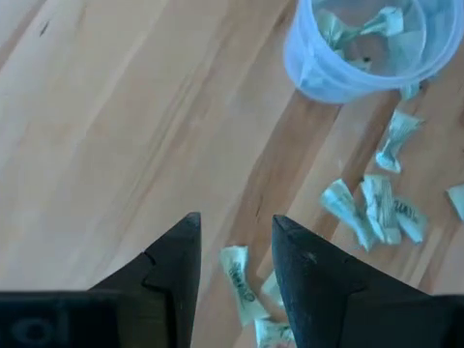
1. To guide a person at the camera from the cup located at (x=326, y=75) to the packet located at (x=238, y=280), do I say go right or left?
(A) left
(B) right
A
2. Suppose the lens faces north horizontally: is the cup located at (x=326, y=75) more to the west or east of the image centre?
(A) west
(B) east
B
